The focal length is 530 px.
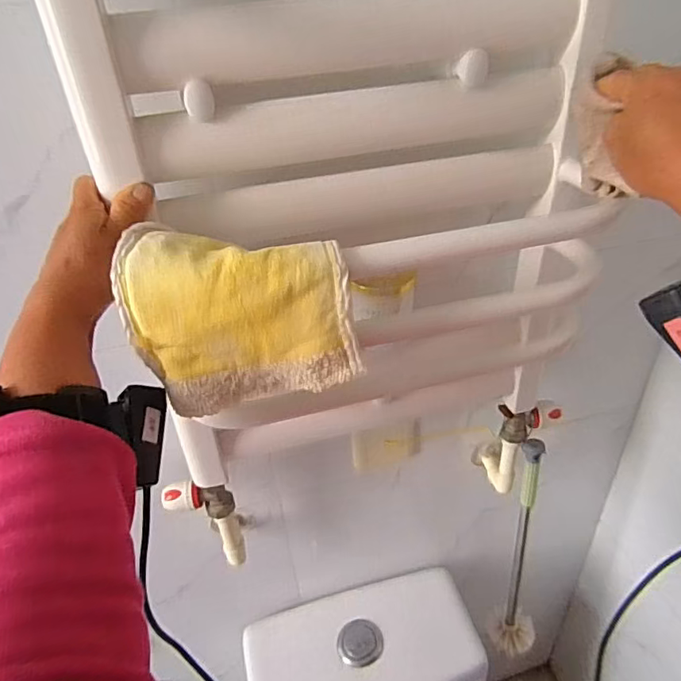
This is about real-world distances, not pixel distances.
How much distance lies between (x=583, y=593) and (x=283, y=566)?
0.671m

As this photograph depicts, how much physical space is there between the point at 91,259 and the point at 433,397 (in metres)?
0.523

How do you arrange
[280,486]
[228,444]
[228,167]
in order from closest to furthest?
[228,167]
[228,444]
[280,486]

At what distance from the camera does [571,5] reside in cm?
43.7

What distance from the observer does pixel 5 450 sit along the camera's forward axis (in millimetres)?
284

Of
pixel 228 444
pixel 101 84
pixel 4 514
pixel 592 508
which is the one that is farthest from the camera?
pixel 592 508

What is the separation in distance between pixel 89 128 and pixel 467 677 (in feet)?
2.982

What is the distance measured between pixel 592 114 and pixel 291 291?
0.278m

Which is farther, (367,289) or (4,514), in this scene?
(367,289)

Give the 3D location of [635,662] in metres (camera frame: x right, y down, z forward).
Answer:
(0.560, 0.611, 1.002)

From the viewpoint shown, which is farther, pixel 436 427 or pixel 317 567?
pixel 317 567

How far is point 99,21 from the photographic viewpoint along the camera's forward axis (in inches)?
13.43

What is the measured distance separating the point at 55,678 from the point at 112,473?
104 millimetres

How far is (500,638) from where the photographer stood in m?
0.922

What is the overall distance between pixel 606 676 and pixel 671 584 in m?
0.357

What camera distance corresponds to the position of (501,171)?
0.600m

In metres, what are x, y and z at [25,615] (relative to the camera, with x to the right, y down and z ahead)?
(-0.143, 0.125, 0.240)

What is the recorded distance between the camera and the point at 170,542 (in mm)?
843

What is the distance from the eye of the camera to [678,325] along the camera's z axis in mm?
330

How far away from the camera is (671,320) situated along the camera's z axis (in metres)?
0.333

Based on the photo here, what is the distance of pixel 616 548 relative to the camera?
3.346 feet

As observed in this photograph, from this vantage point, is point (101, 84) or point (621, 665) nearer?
point (101, 84)

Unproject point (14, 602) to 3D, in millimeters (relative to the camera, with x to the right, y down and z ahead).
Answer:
(-149, 120, 241)
